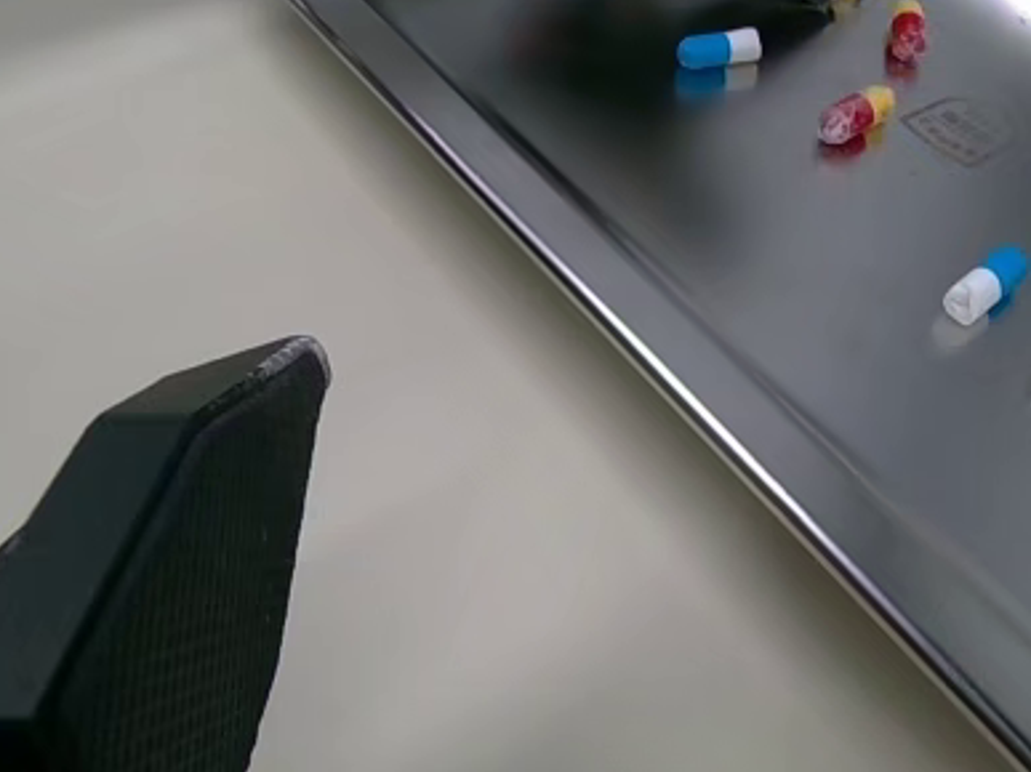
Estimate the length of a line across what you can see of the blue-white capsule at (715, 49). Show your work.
Physical size ≈ 2.0 cm
Edge pixels: (677, 55), (761, 43)
Size in pixels = √((761 − 677)² + (55 − 43)²) = 85 px
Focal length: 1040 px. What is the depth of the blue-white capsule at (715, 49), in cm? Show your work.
Distance from the camera = focal length × physical size / size in pixels = 1040 × 2.0 / 85 = 24.5 cm
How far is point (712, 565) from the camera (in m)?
0.145
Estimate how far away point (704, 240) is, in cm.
19.3
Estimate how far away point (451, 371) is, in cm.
16.7
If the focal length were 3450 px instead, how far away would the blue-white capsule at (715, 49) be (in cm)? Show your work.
Distance from the camera = focal length × physical size / size in pixels = 3450 × 2.0 / 85 = 81.2 cm
